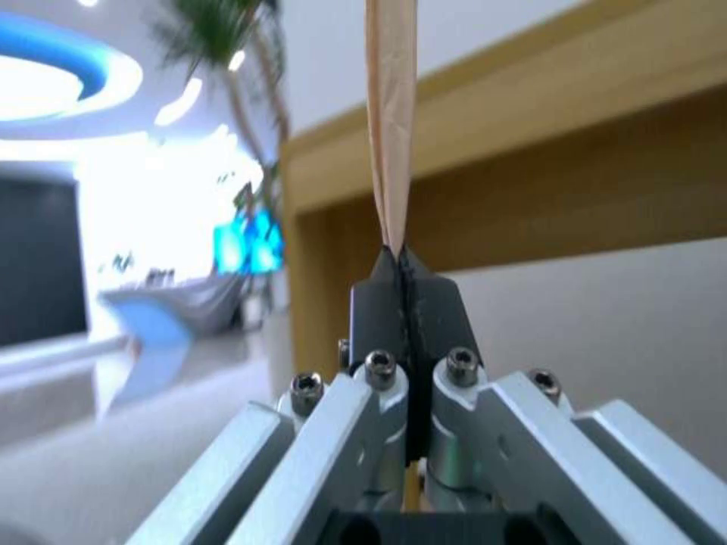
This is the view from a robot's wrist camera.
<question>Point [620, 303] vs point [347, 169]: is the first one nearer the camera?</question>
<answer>no</answer>
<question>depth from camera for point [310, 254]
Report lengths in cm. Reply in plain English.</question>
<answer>Estimated at 62.8 centimeters.</answer>
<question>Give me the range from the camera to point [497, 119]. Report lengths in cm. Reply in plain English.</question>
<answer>44.1 centimeters, roughly.</answer>
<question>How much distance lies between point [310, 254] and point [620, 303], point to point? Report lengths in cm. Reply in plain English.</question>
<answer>Close to 76.3 centimeters.</answer>
